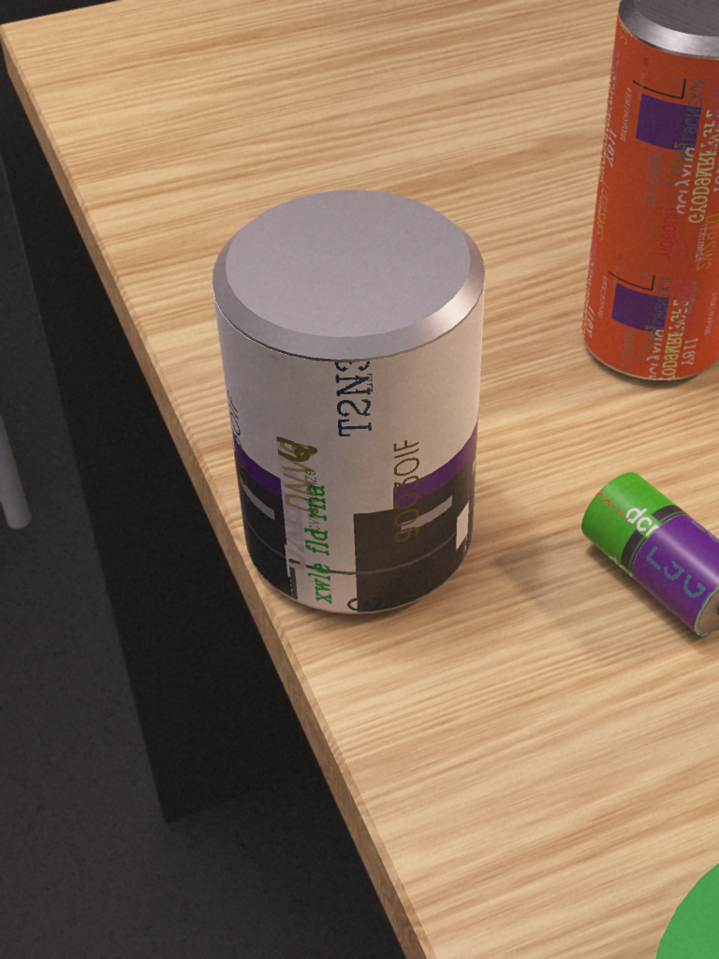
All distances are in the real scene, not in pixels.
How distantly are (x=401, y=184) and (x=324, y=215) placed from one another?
0.214 m

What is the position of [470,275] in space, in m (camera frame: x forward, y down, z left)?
(0.361, -0.054, -0.029)

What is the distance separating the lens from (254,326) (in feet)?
1.150

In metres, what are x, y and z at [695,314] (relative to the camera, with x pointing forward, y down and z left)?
(0.467, -0.057, -0.115)

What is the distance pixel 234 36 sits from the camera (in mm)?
684

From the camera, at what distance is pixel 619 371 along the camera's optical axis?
0.491 meters

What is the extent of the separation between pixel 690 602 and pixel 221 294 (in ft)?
0.534

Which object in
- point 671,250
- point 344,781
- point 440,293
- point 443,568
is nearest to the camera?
point 440,293

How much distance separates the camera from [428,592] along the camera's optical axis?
420 mm

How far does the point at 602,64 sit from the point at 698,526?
0.325 metres

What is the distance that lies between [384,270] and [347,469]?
0.055 m

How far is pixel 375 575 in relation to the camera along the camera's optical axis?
15.90 inches

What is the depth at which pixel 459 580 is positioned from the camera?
0.430m

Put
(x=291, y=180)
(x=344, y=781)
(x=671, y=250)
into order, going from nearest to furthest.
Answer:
(x=344, y=781)
(x=671, y=250)
(x=291, y=180)

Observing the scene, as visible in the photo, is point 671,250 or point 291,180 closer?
point 671,250

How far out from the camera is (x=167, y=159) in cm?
60.5

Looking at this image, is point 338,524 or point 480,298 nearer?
point 480,298

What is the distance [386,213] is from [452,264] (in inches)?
1.19

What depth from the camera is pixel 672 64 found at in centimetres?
40.3

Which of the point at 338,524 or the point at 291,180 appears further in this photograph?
the point at 291,180

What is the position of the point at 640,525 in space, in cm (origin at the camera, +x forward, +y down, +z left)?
(41.2, 1.4, -8.5)

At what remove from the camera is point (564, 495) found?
45.4 centimetres

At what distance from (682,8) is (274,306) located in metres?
0.164
